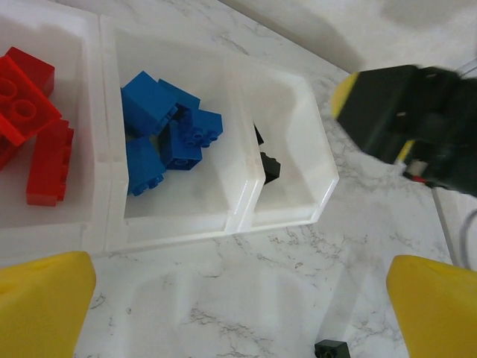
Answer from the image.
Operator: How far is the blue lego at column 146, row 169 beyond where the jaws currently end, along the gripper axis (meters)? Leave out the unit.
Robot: 0.157
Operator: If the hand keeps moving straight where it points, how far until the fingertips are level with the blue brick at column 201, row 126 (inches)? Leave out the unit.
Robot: 7.3
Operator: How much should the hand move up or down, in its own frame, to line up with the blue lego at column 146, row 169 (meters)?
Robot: down: 0.047
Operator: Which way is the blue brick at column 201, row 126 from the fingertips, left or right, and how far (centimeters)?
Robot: left: 3.7
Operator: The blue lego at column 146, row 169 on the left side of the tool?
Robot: yes
